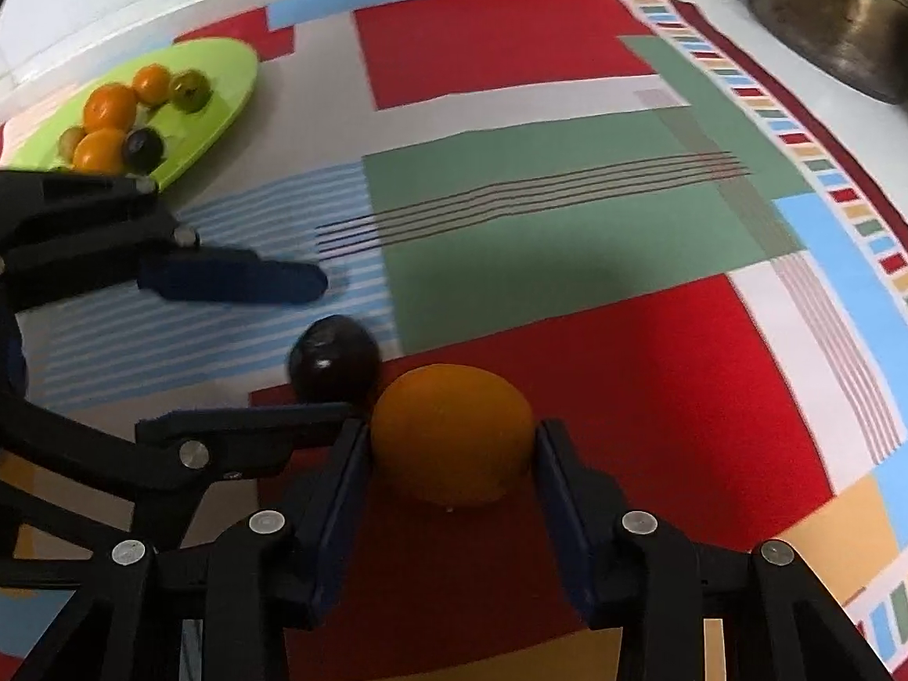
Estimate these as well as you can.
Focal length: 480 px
Measure the width of the orange @ (451, 428) from the image. Give it in inches. Just the number. -> 1.5
the green plate @ (225, 61) vs the dark fruit @ (333, 362), which is further away -> green plate
Length of the straight line joining the dark fruit @ (333, 362) and the orange @ (451, 428) (inches)? Just the number. -> 1.8
